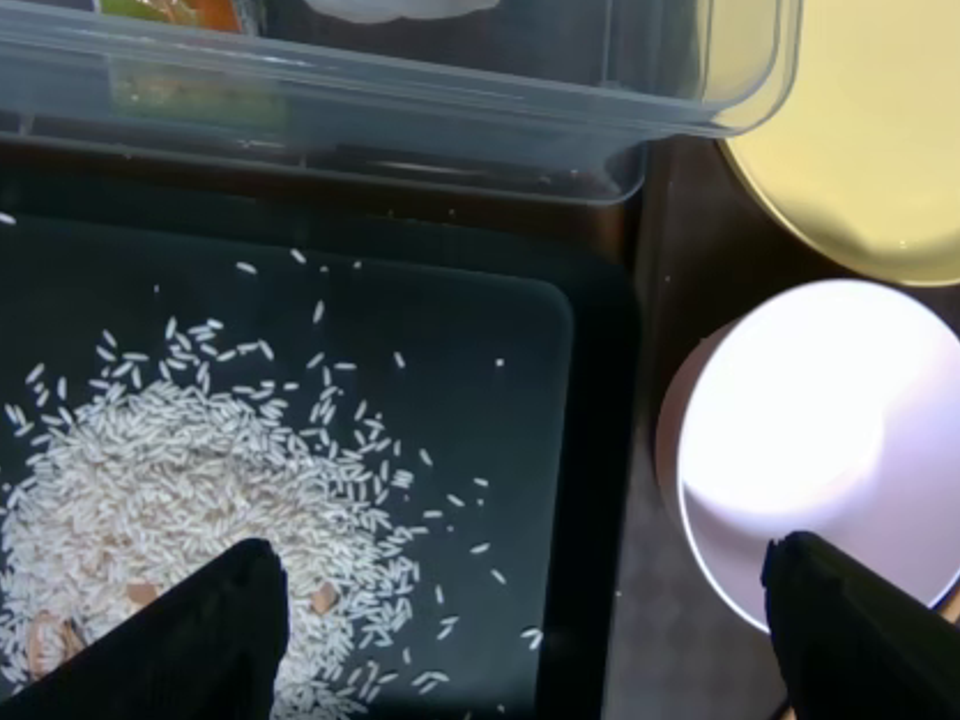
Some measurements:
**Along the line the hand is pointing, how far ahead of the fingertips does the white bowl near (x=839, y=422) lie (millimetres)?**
170 millimetres more.

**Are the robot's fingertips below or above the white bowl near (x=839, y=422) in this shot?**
The robot's fingertips appear below the white bowl near (x=839, y=422) in the shot.

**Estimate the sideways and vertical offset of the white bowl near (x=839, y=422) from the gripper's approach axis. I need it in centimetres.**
Go 12.4 centimetres to the right and 9.3 centimetres down.

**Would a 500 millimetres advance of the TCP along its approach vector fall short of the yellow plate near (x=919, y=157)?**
no

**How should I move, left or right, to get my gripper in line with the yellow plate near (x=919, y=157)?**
The yellow plate near (x=919, y=157)? right.

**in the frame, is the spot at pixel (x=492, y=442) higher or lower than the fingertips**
In the frame, the spot at pixel (x=492, y=442) appears higher than the fingertips.

